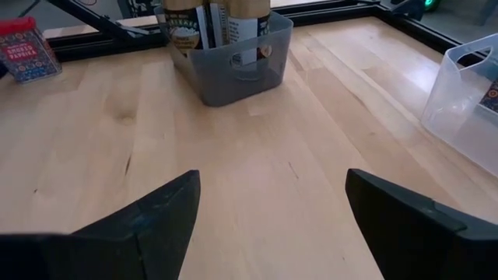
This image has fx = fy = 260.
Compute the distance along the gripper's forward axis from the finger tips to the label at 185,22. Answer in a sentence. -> The axial distance from the jaws to the label at 185,22 is 27.2 cm.
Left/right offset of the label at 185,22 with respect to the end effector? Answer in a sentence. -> The side offset from the fingertips to the label at 185,22 works out to 9.6 cm to the left.
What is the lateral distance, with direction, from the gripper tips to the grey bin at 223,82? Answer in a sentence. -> Compared with the fingertips, the grey bin sits off to the side by 4.3 cm to the left.
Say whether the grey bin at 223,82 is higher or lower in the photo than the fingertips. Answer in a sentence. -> The grey bin at 223,82 is higher in the photo.
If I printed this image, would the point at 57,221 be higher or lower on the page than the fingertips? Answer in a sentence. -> In the image, the point at 57,221 appears lower than the fingertips.
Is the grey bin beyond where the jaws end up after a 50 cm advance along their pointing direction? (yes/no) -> no
